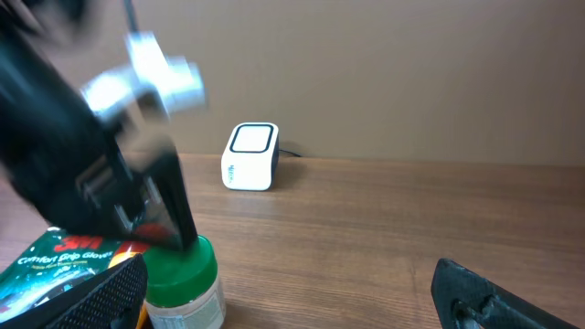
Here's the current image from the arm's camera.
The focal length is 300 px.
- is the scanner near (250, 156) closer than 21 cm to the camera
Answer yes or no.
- no
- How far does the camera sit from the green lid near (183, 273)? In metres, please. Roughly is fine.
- 0.22 m
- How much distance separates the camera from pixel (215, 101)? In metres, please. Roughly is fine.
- 0.63 m
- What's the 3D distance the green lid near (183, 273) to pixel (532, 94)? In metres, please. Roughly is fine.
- 0.62 m
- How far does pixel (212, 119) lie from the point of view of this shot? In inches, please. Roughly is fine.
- 26 in
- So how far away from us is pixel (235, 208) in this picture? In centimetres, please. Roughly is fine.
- 48 cm
